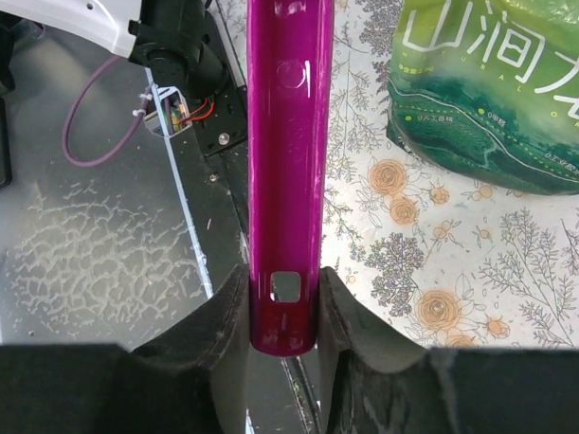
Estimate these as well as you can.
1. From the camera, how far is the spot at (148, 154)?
548mm.
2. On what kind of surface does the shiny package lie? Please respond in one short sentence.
It lies on a pale surface decorated with a floral and leaf pattern.
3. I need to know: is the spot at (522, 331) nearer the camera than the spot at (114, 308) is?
Yes.
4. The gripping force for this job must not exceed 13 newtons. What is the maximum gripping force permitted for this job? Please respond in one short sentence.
The maximum permitted gripping force is 13 newtons.
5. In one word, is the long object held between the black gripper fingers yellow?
Magenta.
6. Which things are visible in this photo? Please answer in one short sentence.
A long glossy object, a black gripper, a shiny package with printed characters, part of a black and white robotic device, and some cables are visible.
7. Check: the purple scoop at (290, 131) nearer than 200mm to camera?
Yes.
